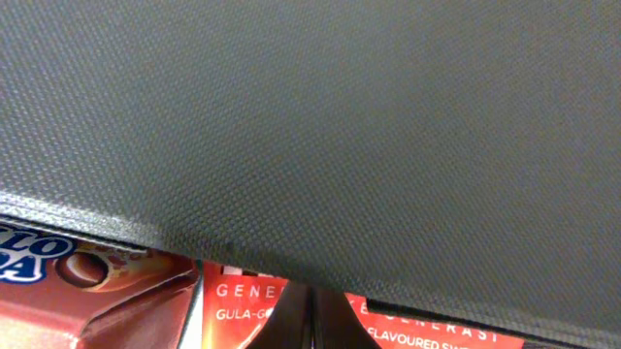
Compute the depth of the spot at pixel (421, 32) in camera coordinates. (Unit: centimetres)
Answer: Close to 6.6 centimetres.
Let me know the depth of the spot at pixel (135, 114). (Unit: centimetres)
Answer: That's 5.5 centimetres.
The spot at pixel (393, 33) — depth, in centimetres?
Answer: It's 6.5 centimetres away.
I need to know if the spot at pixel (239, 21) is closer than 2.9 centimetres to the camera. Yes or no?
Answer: no
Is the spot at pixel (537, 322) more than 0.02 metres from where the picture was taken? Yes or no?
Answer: yes
